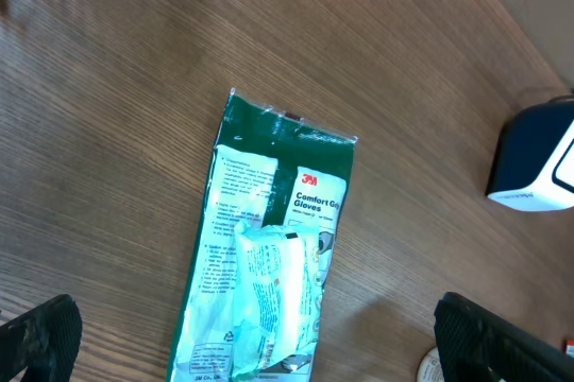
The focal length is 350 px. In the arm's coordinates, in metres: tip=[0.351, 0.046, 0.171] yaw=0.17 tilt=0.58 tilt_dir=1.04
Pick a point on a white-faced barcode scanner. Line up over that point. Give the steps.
White-faced barcode scanner: pixel (543, 171)
Going straight down, the gripper lands at: (162, 229)
Gap right in the picture ≈ 0.378 m
Gap up in the picture ≈ 0.053 m
Picture right, in the arm's axes = (cos(yaw), sin(yaw)) = (cos(0.17), sin(0.17)) = (0.986, 0.169)
Picture up, in the arm's axes = (-sin(yaw), cos(yaw)) = (-0.169, 0.986)
Move = gap right * picture right + gap up * picture up = 0.378 * (0.986, 0.169) + 0.053 * (-0.169, 0.986) = (0.364, 0.116) m
Target = tip + move = (0.351, 0.046) + (0.364, 0.116) = (0.715, 0.162) m
Distance to move = sqrt(0.364^2 + 0.116^2) = 0.382 m
Lined up already (within 0.02 m)? 0.382 >= 0.02, so no
